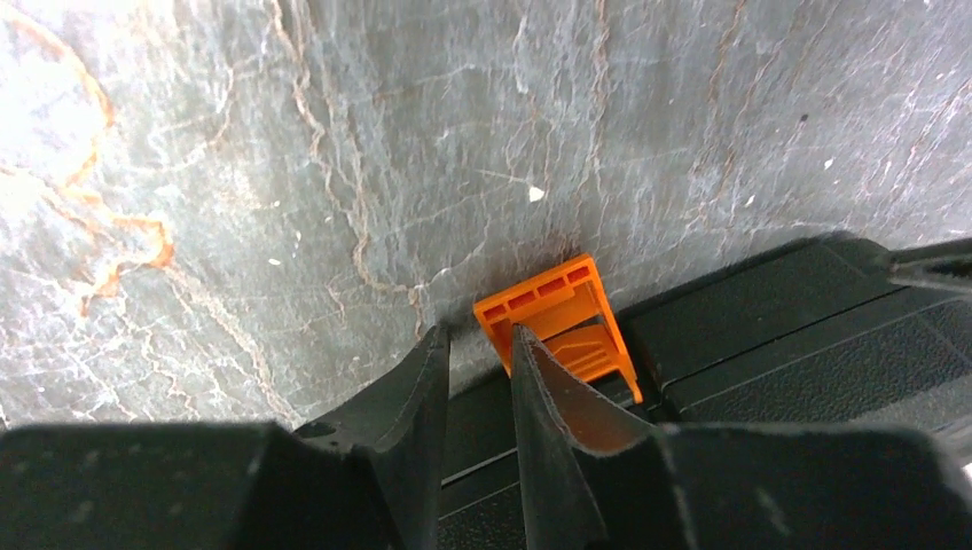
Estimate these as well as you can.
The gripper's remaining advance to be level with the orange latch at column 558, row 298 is 5 mm.
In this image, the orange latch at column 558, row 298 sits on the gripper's right.
